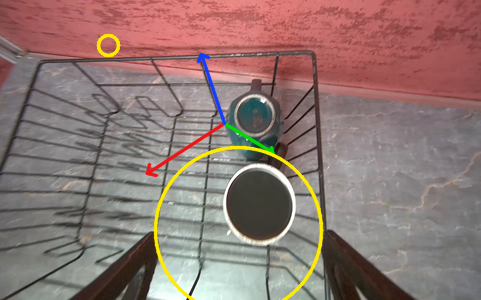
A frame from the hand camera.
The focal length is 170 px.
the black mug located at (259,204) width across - 3.2 inches
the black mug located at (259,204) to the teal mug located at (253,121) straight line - 3.5 inches
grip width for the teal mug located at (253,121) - 2.8 inches
